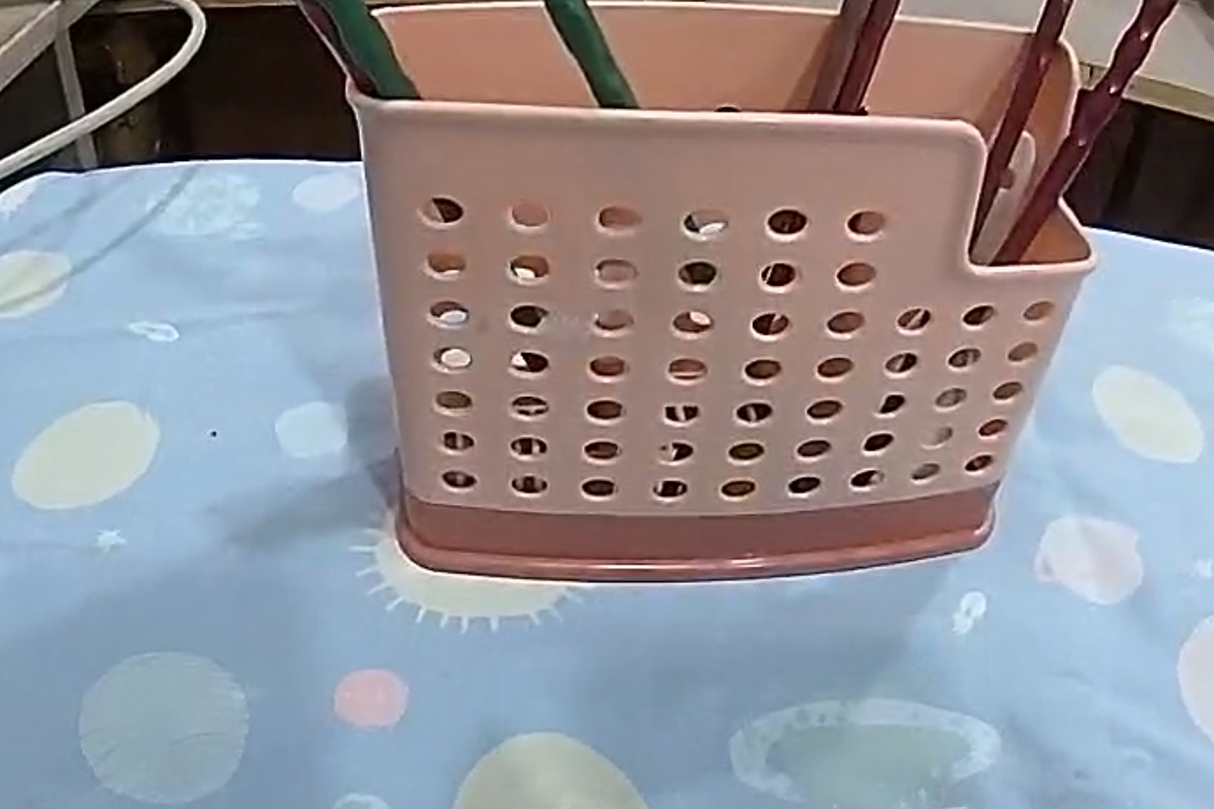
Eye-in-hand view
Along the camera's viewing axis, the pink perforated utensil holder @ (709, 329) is 24.5 centimetres out.
